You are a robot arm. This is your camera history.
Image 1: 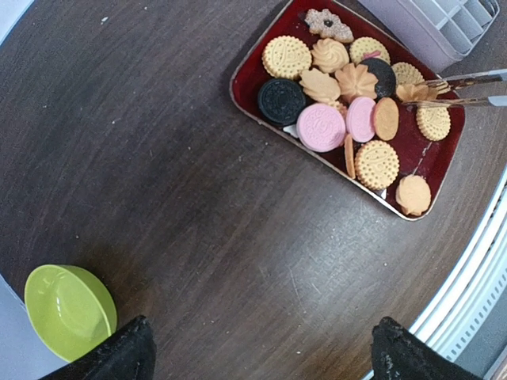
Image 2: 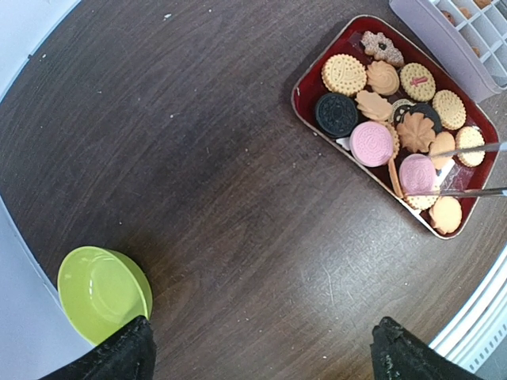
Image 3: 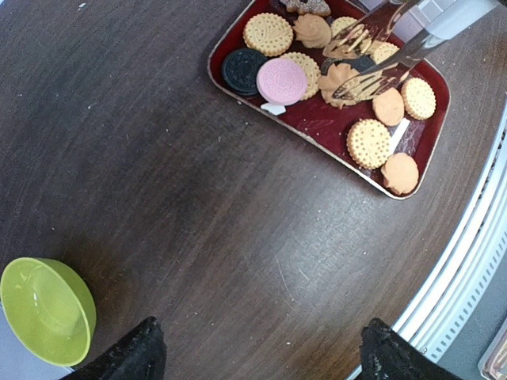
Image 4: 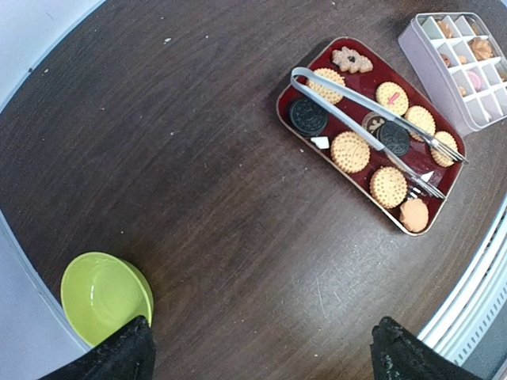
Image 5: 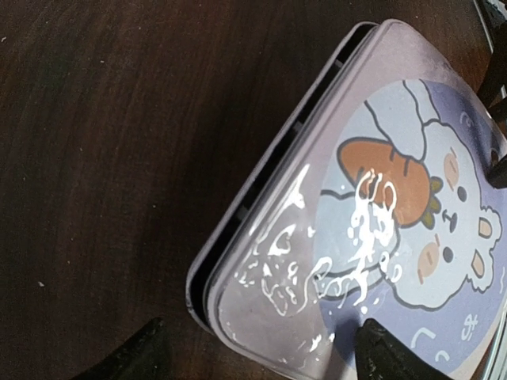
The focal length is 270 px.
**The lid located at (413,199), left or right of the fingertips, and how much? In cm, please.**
6.2 cm right

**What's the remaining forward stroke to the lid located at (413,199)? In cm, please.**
2.7 cm

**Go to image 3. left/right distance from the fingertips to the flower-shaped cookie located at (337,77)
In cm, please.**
6.8 cm right

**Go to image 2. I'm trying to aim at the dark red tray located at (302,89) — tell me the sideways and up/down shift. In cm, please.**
3.8 cm right and 8.4 cm up

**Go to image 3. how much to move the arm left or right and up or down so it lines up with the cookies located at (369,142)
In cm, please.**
10.1 cm right and 3.8 cm up

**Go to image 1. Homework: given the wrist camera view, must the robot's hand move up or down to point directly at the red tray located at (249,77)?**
Up

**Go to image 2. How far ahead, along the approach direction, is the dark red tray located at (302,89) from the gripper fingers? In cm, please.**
20.8 cm

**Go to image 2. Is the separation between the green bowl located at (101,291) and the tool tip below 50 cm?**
Yes

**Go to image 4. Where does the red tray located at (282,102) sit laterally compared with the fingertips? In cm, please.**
2.1 cm right

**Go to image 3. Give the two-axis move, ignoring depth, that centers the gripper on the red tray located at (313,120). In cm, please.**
4.7 cm right and 5.4 cm up

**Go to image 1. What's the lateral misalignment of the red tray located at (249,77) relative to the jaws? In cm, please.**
1.3 cm left

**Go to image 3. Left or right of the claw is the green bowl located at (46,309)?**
Left

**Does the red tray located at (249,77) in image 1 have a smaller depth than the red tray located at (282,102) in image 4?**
Yes

